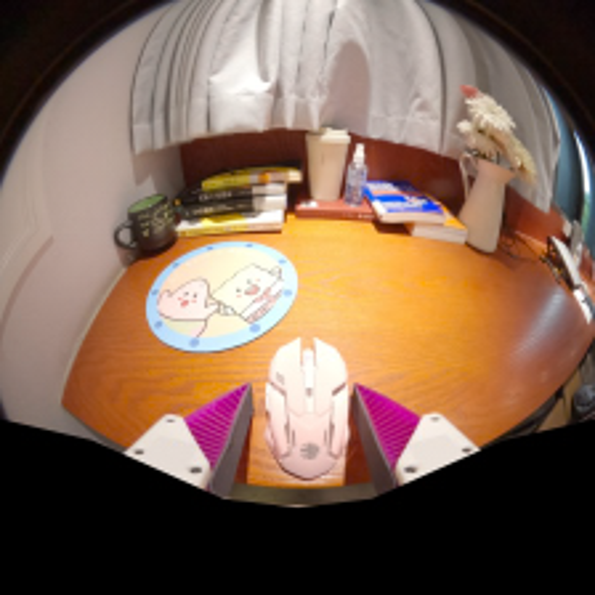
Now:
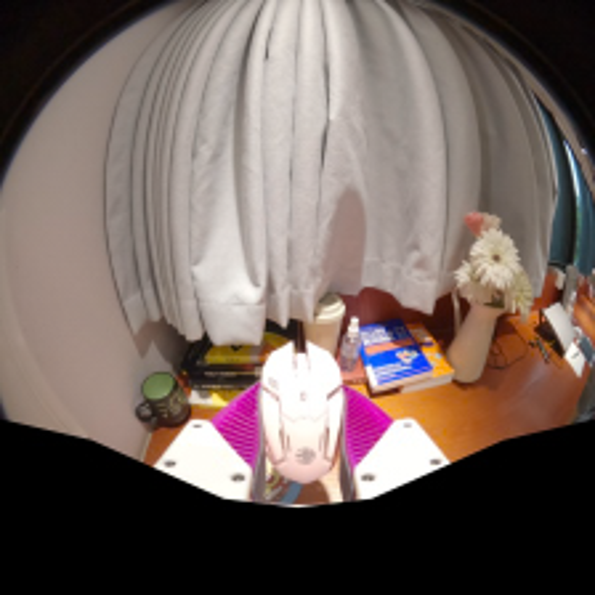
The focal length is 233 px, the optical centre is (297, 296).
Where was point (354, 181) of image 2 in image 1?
[357, 40]
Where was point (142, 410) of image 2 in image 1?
[122, 233]
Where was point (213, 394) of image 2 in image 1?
[205, 219]
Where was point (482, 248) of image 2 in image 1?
[477, 102]
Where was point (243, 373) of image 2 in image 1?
[239, 193]
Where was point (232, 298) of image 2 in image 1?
[242, 91]
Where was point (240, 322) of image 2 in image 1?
[246, 109]
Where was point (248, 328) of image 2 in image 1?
[253, 113]
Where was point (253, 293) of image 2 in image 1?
[262, 86]
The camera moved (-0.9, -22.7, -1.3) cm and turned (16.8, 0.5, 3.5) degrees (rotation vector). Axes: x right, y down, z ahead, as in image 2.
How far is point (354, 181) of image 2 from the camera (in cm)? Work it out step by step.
In image 1: (357, 40)
Lens distortion: too large to triangulate
Estimated depth ≈ 32.9 cm
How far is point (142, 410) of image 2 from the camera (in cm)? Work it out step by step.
In image 1: (122, 233)
Lens distortion: too large to triangulate
Estimated depth ≈ 33.4 cm
